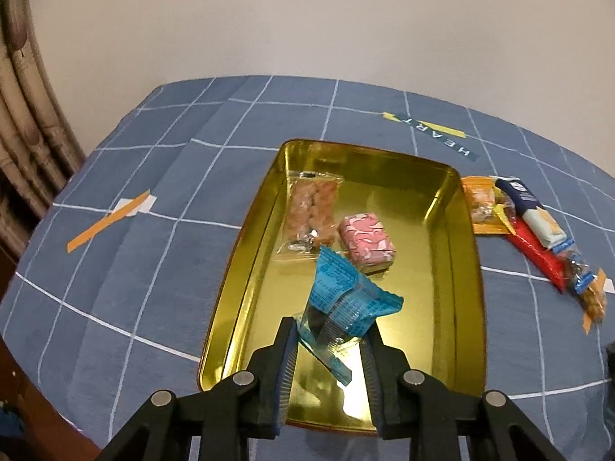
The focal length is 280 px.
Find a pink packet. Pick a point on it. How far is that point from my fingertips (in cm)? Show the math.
Where the fingertips would meet: pixel (328, 327), depth ≈ 13.1 cm
Pink packet: pixel (367, 242), depth ≈ 22.1 cm
Ahead = object depth − fingertip depth = 22.1 − 13.1 = 9.0 cm
Right of the fingertips ≈ 3.1 cm
Down from the fingertips ≈ -4.5 cm
Straight-line distance = √(ahead² + right² + down²) = √(9.0² + 3.1² + (-4.5)²) = 10.5 cm
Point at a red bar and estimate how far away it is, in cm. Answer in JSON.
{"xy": [537, 256], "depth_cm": 24.6}
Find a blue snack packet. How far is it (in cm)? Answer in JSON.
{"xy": [344, 305], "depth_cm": 10.7}
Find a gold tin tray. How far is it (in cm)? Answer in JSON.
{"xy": [465, 310], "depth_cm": 19.6}
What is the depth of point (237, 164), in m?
0.304
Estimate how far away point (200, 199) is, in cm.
27.2
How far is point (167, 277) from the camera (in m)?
0.221
